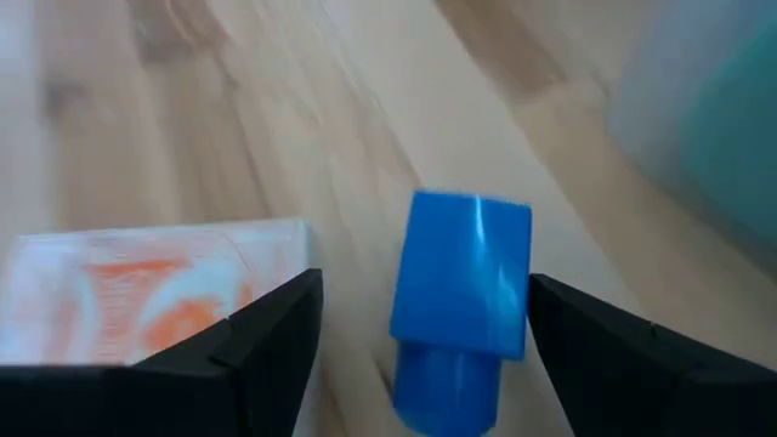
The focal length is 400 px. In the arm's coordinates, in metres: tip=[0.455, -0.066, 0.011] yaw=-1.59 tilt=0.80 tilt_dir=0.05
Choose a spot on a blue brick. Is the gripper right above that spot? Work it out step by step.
Blue brick: at (464, 291)
Where the gripper would land: (427, 287)
Error right in the image ~ 0.009 m
Error up in the image ~ -0.006 m
Image right, in the arm's axes = (cos(yaw), sin(yaw)) = (cos(-1.59), sin(-1.59)) = (-0.019, -1.000)
Image up, in the arm's axes = (-sin(yaw), cos(yaw)) = (1.000, -0.019)
Move = error right * image right + error up * image up = 0.009 * (-0.019, -1.000) + (-0.006) * (1.000, -0.019) = (-0.006, -0.009) m
New position = tip + move = (0.455, -0.066) + (-0.006, -0.009) = (0.449, -0.075) m
Distance to move = sqrt((-0.006)**2 + (-0.009)**2) = 0.011 m
Lined up (within 0.02 m)? 0.011 < 0.02, so yes
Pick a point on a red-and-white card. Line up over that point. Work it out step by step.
Red-and-white card: at (135, 291)
Where the gripper would land: (427, 287)
Error right in the image ~ -0.084 m
Error up in the image ~ -0.001 m
Image right, in the arm's axes = (cos(yaw), sin(yaw)) = (cos(-1.59), sin(-1.59)) = (-0.019, -1.000)
Image up, in the arm's axes = (-sin(yaw), cos(yaw)) = (1.000, -0.019)
Move = error right * image right + error up * image up = -0.084 * (-0.019, -1.000) + (-0.001) * (1.000, -0.019) = (0.001, 0.084) m
New position = tip + move = (0.455, -0.066) + (0.001, 0.084) = (0.456, 0.018) m
Distance to move = sqrt(0.001**2 + 0.084**2) = 0.084 m
Lined up already (within 0.02 m)? 0.084 >= 0.02, so no
